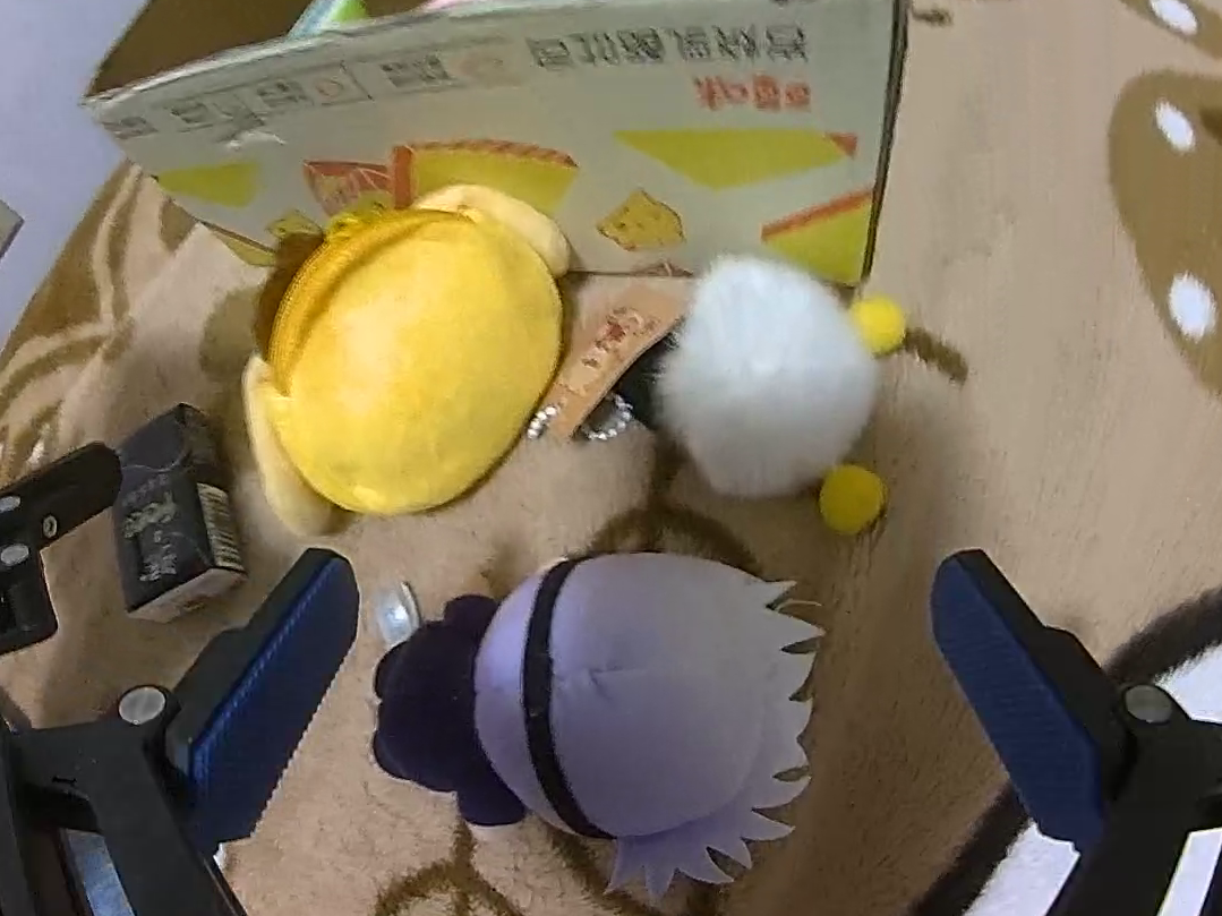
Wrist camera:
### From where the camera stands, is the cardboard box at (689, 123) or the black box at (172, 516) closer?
Going with the cardboard box.

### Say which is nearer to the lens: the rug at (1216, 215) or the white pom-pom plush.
The white pom-pom plush is closer to the camera.

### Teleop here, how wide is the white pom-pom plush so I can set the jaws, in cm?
Looks like 5.0 cm.

